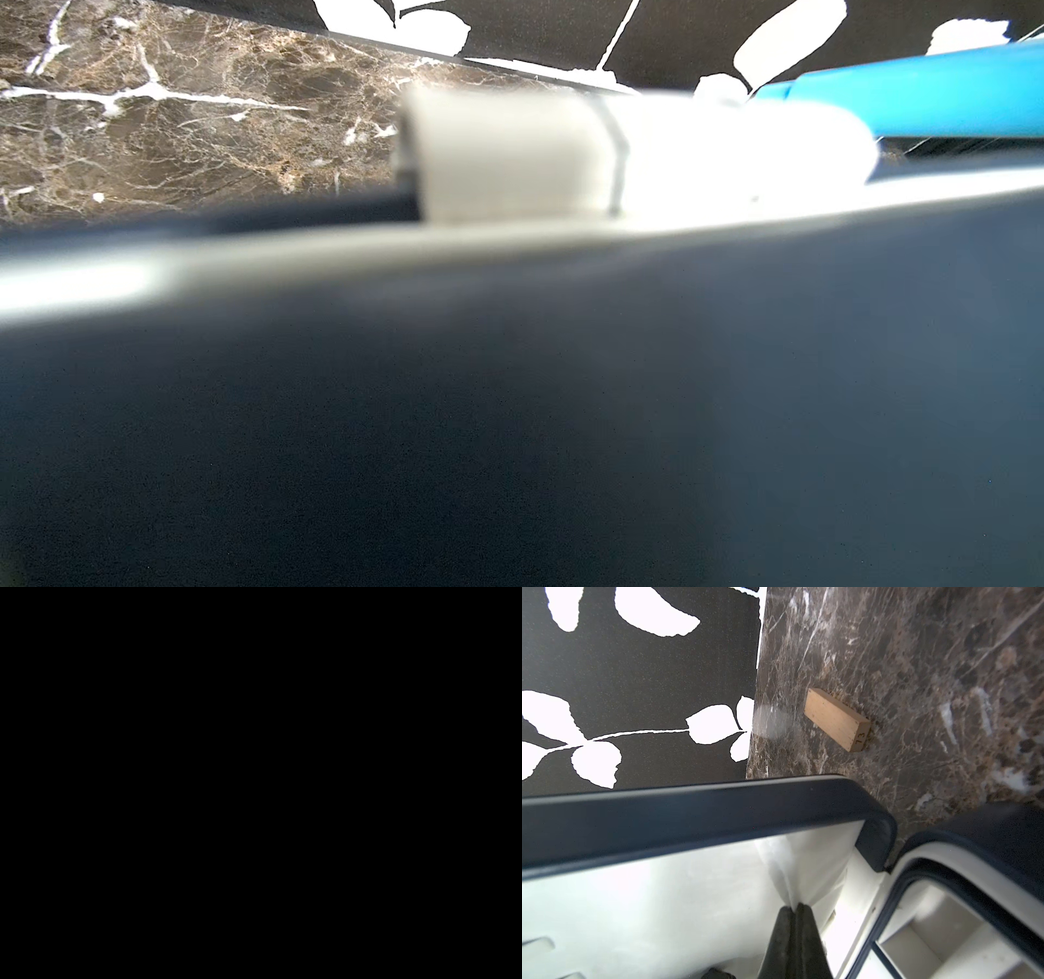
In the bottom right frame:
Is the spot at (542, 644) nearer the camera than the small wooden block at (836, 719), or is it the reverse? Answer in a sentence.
Of the spot at (542, 644) and the small wooden block at (836, 719), the one in front from the camera's view is the small wooden block at (836, 719).
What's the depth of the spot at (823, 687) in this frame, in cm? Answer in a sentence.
From the lens, the spot at (823, 687) is about 21.4 cm away.
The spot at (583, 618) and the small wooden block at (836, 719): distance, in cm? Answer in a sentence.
The distance separating the spot at (583, 618) and the small wooden block at (836, 719) is roughly 29.7 cm.
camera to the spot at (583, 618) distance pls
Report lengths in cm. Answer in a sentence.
The depth of the spot at (583, 618) is 25.4 cm.
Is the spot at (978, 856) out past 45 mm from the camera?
Yes
